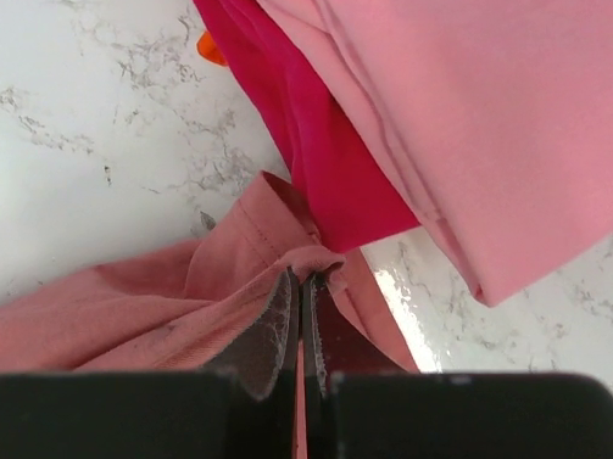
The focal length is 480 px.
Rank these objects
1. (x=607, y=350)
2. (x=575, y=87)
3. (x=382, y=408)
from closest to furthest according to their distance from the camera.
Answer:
(x=382, y=408) < (x=575, y=87) < (x=607, y=350)

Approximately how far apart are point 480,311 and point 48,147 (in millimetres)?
222

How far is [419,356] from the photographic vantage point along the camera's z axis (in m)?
0.22

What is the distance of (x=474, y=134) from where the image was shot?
0.473 ft

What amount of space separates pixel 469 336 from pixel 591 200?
0.10 meters

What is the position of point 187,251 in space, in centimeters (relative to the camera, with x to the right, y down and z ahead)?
(-5.5, 1.0, 22.1)

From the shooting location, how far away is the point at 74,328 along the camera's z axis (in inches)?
7.39

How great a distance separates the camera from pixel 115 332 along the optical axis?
7.06 inches

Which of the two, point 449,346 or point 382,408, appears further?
point 449,346

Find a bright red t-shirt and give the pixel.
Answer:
(311, 127)

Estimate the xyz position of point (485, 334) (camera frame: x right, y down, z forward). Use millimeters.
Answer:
(84, 49, 223)

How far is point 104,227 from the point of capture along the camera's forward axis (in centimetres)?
22.9

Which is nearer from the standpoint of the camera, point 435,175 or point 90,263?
point 435,175

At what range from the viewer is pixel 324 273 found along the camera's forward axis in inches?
5.78

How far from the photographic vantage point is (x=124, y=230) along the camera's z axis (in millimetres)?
228

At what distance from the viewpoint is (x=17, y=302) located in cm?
22.3

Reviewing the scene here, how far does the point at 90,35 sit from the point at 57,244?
10.3 centimetres

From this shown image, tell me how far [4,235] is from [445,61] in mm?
216
